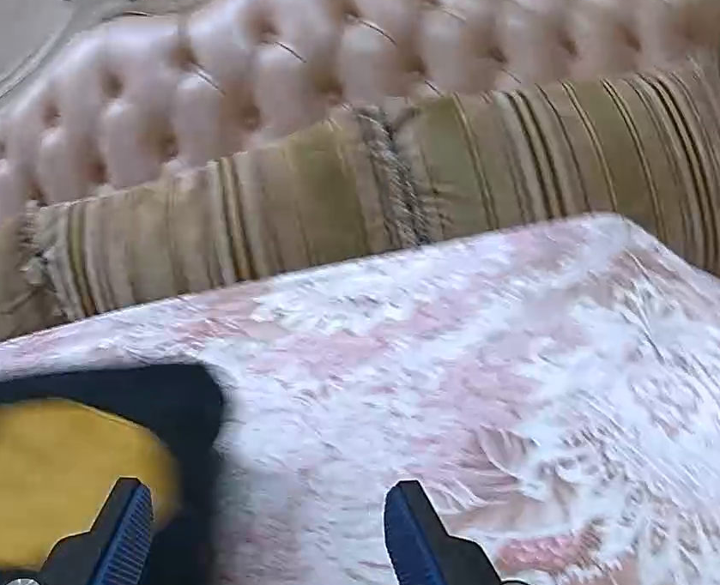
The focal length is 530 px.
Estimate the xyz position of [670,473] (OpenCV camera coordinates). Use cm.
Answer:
(14.3, 7.4, 19.7)

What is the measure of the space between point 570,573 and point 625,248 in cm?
26.9

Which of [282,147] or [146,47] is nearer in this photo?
[282,147]

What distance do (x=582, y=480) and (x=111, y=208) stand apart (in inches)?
27.12

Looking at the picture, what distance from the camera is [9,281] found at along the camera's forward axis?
0.696m

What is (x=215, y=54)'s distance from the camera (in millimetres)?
764

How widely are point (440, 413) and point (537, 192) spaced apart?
48.1cm

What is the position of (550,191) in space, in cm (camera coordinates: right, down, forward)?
(25.2, -13.5, 65.7)

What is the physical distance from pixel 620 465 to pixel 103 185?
2.786 feet

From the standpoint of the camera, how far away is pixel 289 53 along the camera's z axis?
2.488 feet

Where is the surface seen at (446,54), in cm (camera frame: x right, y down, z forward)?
(14.6, -37.2, 76.4)

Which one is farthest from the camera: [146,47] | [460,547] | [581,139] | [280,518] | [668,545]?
[146,47]

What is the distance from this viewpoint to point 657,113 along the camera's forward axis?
0.646 metres

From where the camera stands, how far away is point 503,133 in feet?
2.184

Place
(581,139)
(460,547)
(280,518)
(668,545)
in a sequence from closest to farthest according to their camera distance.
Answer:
(460,547) < (668,545) < (280,518) < (581,139)

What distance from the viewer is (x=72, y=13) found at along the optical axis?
83.0cm

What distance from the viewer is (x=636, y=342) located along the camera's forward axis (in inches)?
10.91

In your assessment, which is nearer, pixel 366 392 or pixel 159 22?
pixel 366 392

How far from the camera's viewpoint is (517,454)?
230 millimetres

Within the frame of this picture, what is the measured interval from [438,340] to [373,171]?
1.322 ft

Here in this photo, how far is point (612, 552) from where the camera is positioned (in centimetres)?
17.4

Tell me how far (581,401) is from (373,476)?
0.369 ft

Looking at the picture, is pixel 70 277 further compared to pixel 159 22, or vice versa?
pixel 159 22
